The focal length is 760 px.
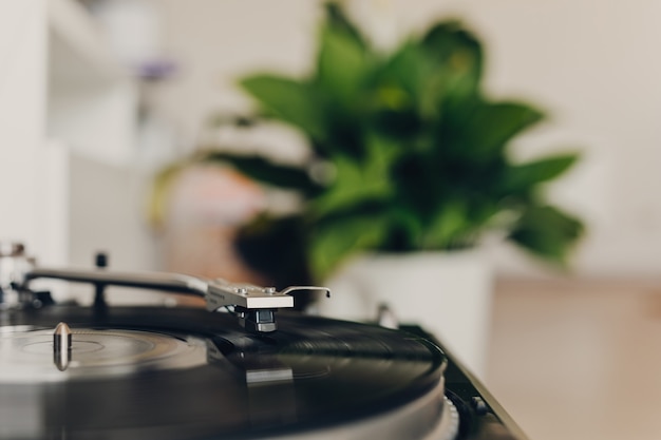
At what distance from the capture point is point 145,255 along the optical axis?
1726 millimetres

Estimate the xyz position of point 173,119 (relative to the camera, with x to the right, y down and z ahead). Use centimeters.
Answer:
(-61, -39, 297)

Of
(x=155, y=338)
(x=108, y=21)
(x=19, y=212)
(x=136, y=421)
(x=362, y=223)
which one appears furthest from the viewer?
(x=108, y=21)

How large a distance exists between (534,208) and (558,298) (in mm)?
1595

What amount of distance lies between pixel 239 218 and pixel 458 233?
24.9 inches

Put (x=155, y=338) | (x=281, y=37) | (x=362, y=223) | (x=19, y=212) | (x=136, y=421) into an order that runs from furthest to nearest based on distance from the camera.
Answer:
(x=281, y=37)
(x=362, y=223)
(x=19, y=212)
(x=155, y=338)
(x=136, y=421)

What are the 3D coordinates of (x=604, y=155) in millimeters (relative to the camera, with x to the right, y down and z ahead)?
(1315, -309, 3646)

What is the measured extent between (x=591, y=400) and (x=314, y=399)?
98cm

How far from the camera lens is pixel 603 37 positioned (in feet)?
11.9

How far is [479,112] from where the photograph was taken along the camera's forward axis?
127 centimetres

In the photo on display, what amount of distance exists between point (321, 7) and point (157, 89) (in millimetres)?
1473

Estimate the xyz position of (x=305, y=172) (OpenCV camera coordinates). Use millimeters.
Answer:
(-47, -91, 1454)

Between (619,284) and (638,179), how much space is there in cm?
55

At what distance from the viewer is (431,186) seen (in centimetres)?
129

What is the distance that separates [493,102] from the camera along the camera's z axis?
4.22ft

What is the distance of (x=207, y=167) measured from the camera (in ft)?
5.88

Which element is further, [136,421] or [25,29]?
[25,29]

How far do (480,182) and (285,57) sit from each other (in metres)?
2.04

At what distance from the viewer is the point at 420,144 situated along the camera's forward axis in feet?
4.29

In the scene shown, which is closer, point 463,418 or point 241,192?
point 463,418

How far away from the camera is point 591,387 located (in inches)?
49.3

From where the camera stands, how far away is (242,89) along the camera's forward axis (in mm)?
1343

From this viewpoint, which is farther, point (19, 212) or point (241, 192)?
point (241, 192)
